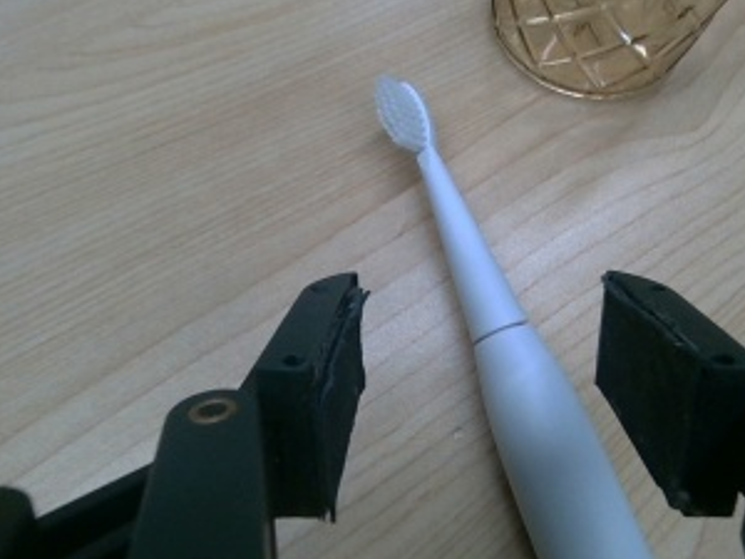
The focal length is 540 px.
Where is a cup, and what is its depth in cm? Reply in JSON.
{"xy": [594, 38], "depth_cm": 15.5}
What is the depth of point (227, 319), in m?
0.151
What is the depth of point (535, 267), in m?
0.160
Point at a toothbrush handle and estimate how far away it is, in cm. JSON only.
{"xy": [587, 537], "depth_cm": 12.0}
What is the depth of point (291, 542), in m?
0.134
